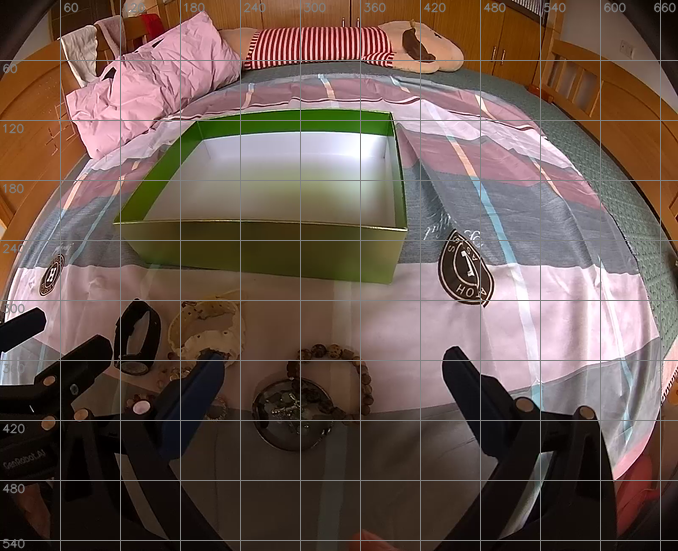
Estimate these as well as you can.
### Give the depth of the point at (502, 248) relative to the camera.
0.247 metres

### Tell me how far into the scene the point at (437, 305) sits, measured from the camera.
0.213 metres

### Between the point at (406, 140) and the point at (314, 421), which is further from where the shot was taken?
the point at (406, 140)

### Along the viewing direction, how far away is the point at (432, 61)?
0.613 metres

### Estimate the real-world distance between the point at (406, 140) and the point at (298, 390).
0.367 metres

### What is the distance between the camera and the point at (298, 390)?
0.172 metres

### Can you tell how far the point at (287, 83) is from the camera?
0.534 metres

